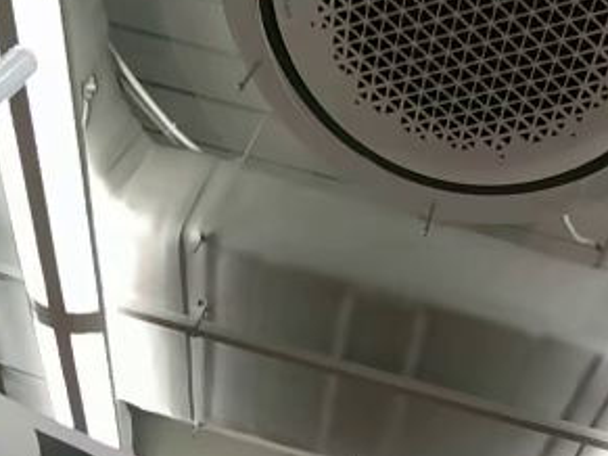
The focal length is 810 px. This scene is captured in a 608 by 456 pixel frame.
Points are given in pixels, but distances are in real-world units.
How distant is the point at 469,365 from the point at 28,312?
132.7 cm

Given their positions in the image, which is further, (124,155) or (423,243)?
(124,155)

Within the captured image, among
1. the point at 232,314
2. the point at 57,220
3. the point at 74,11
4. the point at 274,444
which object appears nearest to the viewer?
the point at 74,11

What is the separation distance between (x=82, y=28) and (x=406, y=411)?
1.231 metres

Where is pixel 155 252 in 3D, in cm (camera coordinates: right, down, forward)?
(-39.0, 6.9, 220.8)

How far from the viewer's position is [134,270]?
227.1 centimetres

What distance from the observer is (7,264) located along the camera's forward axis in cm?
239.8

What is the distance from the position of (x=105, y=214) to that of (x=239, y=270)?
378 mm

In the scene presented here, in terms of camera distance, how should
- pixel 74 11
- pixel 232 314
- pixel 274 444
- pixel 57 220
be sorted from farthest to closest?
pixel 274 444, pixel 232 314, pixel 57 220, pixel 74 11

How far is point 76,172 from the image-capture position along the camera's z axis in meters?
1.934

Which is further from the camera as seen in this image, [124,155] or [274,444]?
[274,444]

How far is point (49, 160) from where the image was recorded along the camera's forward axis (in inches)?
75.72

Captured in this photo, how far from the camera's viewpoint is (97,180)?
2165 millimetres

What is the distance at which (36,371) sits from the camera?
2.612 meters

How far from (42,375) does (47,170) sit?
91.0cm

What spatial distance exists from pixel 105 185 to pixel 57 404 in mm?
731

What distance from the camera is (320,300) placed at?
2.087 metres

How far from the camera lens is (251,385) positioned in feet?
7.811

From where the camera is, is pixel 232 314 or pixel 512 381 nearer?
pixel 512 381

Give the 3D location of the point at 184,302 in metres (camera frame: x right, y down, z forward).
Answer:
(-0.326, 0.209, 2.277)

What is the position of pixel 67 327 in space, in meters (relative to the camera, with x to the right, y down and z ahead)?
(-0.632, 0.272, 2.230)

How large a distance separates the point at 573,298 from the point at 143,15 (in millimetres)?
1317

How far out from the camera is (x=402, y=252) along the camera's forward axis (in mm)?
2079
